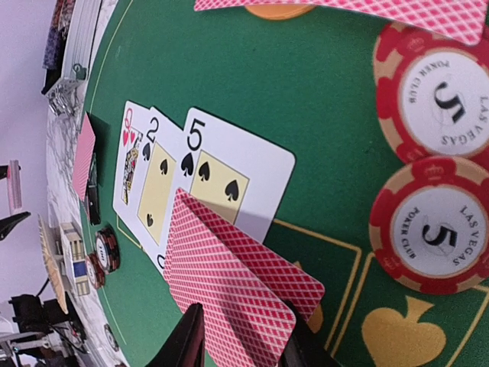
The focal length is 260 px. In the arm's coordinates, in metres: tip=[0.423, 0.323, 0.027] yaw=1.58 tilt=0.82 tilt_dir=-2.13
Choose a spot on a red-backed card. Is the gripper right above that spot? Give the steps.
Red-backed card: at (250, 324)
Where the gripper would land: (241, 315)
Offset right in the picture ≈ 0.007 m
Offset up in the picture ≈ -0.001 m
Picture right, in the arm's axes = (cos(yaw), sin(yaw)) = (cos(1.58), sin(1.58)) = (-0.009, 1.000)
Picture up, in the arm's axes = (-sin(yaw), cos(yaw)) = (-1.000, -0.009)
Move = offset right * picture right + offset up * picture up = 0.007 * (-0.009, 1.000) + (-0.001) * (-1.000, -0.009) = (0.001, 0.007) m
Goal = tip + move = (0.423, 0.323) + (0.001, 0.007) = (0.424, 0.330) m
Length of the move = sqrt(0.001^2 + 0.007^2) = 0.007 m
Lined up (within 0.02 m)? 0.007 < 0.02, so yes
